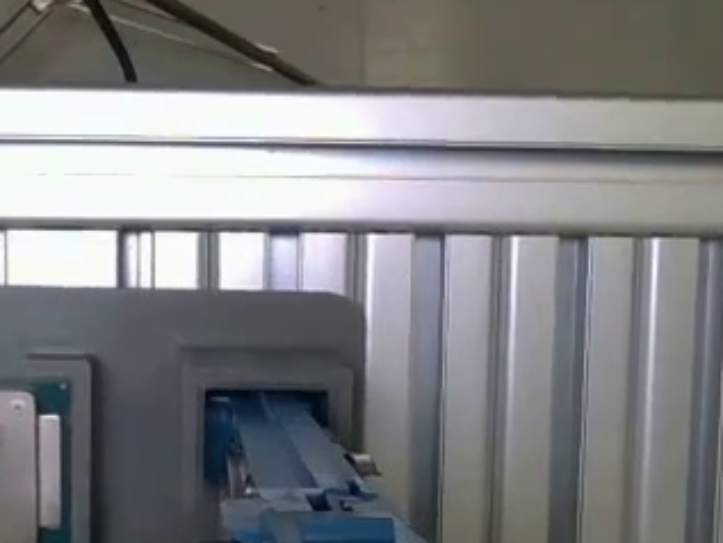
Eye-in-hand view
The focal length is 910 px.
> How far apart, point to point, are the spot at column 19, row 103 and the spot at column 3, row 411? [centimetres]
8.3 centimetres
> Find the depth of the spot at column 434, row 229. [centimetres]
25.9 centimetres
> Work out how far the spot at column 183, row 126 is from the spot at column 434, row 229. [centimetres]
7.5 centimetres
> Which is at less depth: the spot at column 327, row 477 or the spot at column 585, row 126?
the spot at column 327, row 477
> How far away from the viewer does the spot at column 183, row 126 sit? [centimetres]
24.4 centimetres
